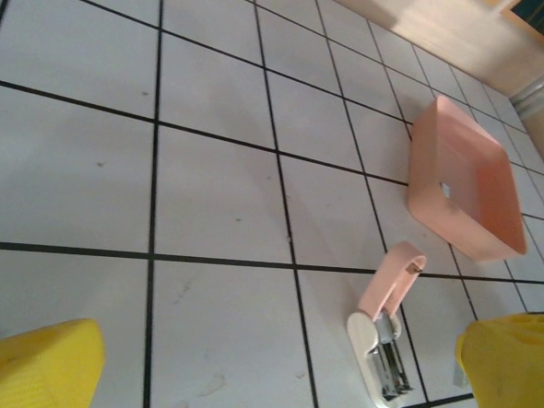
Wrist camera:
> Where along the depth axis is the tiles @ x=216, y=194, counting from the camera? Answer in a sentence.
The distance between the lens and the tiles @ x=216, y=194 is 25.4 centimetres.
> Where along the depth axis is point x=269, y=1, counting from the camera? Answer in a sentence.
The distance between the lens and point x=269, y=1 is 41.7 centimetres.
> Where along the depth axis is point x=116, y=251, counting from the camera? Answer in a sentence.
The distance between the lens and point x=116, y=251 is 20.2 centimetres.
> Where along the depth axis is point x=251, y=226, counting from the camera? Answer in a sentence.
The distance between the lens and point x=251, y=226 is 25.6 centimetres.
